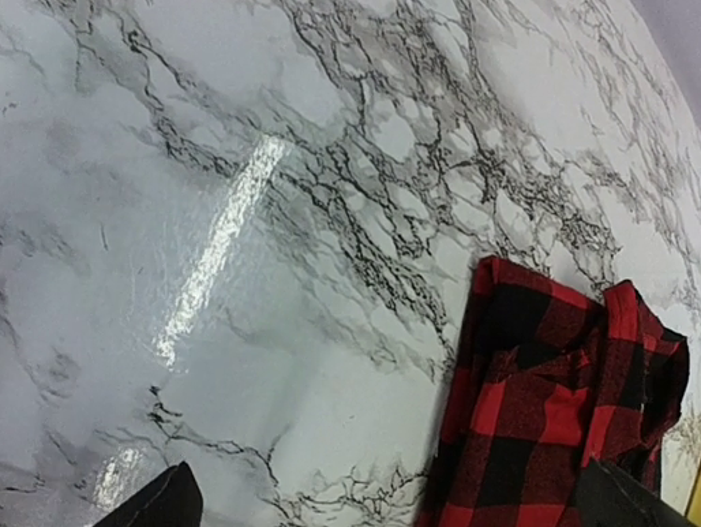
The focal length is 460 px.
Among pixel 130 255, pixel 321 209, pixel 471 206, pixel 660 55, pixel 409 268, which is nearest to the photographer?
pixel 130 255

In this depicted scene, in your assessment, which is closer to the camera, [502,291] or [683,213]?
[502,291]

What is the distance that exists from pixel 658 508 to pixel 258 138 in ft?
0.56

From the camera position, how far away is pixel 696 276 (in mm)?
428

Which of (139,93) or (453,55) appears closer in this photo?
(139,93)

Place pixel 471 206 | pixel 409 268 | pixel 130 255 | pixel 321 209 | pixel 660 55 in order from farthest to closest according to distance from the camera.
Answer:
pixel 660 55 > pixel 471 206 > pixel 409 268 > pixel 321 209 > pixel 130 255

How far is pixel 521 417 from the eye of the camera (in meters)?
0.21

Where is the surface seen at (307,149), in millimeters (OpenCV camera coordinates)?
(-18, -46, 181)

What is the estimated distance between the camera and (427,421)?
8.33 inches

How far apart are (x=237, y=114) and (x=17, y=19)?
9.6 centimetres

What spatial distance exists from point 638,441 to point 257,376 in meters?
0.24

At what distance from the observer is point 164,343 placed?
0.15 m

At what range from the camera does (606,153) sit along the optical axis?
12.08 inches

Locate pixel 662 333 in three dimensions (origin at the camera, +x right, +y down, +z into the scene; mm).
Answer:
(218, 51, 270)

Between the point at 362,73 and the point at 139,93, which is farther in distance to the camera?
the point at 362,73

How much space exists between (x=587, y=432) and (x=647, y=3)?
458mm

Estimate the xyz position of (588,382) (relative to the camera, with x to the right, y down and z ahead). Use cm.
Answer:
(12.9, 6.6, 22.2)

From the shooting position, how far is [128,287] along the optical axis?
0.479 feet

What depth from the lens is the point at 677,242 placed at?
15.33 inches

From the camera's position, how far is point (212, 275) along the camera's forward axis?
0.16m

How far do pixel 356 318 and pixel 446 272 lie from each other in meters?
0.05

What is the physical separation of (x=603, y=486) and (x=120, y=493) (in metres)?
0.15

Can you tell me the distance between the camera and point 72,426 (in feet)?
0.44
